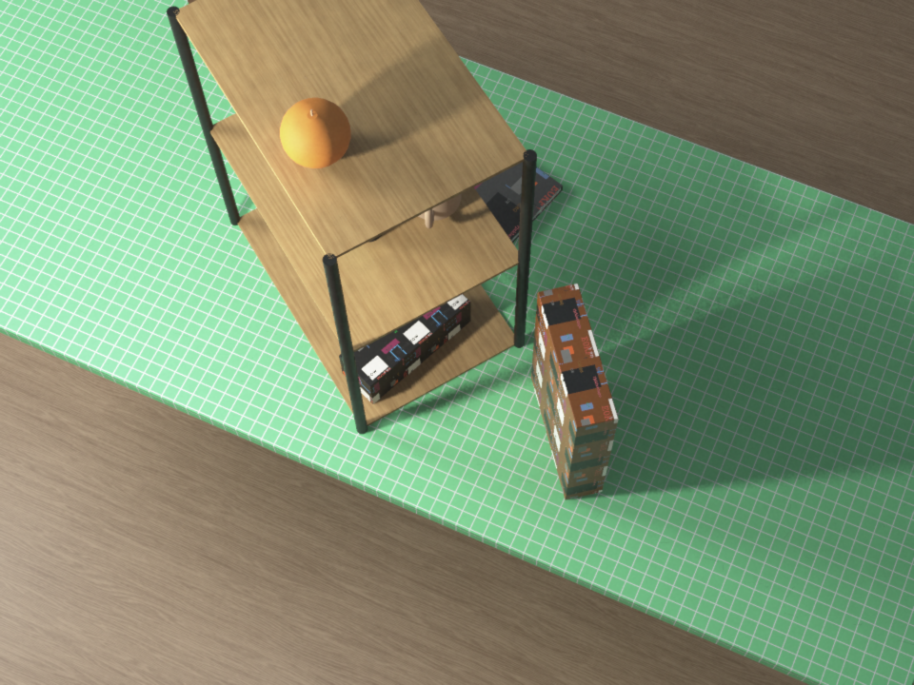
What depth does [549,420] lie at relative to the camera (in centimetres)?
217.7

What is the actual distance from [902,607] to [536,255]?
75.9cm

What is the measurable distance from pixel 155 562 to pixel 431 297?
1332mm

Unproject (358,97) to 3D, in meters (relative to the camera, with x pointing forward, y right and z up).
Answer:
(1.853, -0.121, 0.302)

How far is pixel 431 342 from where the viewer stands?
2.255 m

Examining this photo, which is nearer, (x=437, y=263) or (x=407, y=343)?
(x=437, y=263)

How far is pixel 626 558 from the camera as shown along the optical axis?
85.12 inches

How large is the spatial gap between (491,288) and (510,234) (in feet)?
0.308

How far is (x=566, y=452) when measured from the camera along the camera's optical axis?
207.4 cm

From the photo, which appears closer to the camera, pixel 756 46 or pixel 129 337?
pixel 129 337

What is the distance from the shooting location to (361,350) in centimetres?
222.4

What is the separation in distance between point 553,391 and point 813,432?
1.429ft

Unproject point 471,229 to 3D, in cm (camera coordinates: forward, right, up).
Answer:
(207.9, 2.0, 15.6)

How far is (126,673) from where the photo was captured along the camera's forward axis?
3.017m

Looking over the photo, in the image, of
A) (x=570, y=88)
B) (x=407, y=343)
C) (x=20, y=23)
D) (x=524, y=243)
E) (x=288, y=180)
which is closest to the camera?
(x=288, y=180)

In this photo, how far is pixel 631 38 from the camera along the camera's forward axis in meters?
3.648

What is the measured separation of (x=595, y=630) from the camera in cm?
304.1

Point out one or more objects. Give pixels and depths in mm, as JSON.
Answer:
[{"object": "box", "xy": [407, 347], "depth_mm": 2225}]
